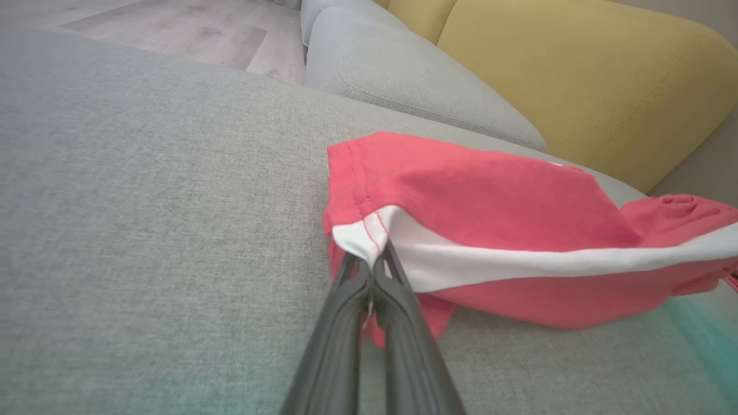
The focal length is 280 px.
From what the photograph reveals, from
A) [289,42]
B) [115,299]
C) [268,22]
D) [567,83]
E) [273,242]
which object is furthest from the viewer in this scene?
[268,22]

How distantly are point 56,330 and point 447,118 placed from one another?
587mm

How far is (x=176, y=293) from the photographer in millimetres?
105

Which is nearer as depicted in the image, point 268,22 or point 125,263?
point 125,263

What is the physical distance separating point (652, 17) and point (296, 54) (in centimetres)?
163.5

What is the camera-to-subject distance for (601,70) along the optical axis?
2.083 ft

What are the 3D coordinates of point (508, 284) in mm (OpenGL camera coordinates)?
(63, -29, -127)

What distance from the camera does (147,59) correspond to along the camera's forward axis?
9.63 inches

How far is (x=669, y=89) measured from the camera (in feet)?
1.771

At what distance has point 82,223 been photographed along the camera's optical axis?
111 millimetres

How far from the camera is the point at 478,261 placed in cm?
12.1

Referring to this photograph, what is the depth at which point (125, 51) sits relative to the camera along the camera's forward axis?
0.800 feet

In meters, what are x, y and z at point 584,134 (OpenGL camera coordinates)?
(0.517, 0.206, -0.660)

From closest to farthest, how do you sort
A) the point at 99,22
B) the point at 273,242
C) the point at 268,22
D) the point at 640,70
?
the point at 273,242
the point at 640,70
the point at 99,22
the point at 268,22

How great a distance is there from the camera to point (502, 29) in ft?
3.197

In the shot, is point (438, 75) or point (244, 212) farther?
point (438, 75)

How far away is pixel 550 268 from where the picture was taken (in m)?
0.125

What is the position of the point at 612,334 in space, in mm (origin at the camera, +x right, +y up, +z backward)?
(148, -70, -165)

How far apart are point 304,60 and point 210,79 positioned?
160.9 cm

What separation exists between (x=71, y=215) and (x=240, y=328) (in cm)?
8.8

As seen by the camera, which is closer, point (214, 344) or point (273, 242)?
point (214, 344)

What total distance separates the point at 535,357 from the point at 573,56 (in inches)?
34.40

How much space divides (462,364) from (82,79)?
11.76 inches
